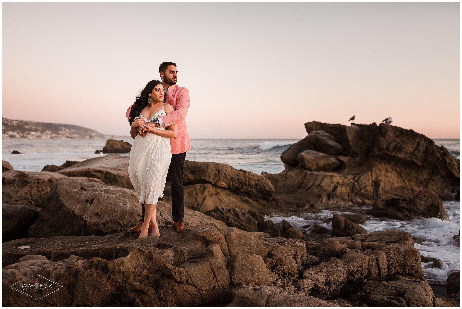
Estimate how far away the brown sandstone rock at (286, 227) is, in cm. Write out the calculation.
Edge pixels: (282, 234), (292, 226)
True span: about 32.7 cm
Apparent span = sqrt((292 - 282)^2 + (234 - 226)^2) = 13 px
Focal length: about 280 px
Distance = focal length * true span / apparent span = 280 * 32.7 / 13 = 704.3 cm
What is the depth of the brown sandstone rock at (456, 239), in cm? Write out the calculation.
Edge pixels: (459, 229), (459, 246)
True span: about 39.7 cm
Apparent span = 246 - 229 = 17 px
Distance = focal length * true span / apparent span = 280 * 39.7 / 17 = 653.9 cm
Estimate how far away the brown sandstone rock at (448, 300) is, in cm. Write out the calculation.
Edge pixels: (433, 300), (459, 299)
True span: about 32.8 cm
Apparent span = sqrt((459 - 433)^2 + (300 - 299)^2) = 26 px
Distance = focal length * true span / apparent span = 280 * 32.8 / 26 = 353.2 cm
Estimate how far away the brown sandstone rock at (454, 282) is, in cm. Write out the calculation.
Edge pixels: (453, 271), (453, 294)
True span: about 34.3 cm
Apparent span = 294 - 271 = 23 px
Distance = focal length * true span / apparent span = 280 * 34.3 / 23 = 417.6 cm
